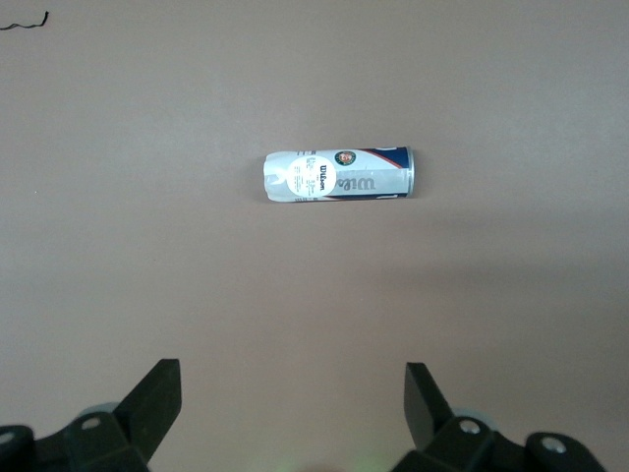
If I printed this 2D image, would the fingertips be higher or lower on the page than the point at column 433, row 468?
Higher
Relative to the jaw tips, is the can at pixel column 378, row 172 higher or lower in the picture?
Higher
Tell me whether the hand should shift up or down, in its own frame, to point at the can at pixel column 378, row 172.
Up
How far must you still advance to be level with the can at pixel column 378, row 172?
37.9 centimetres
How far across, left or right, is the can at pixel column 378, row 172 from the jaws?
Right: 9.5 centimetres
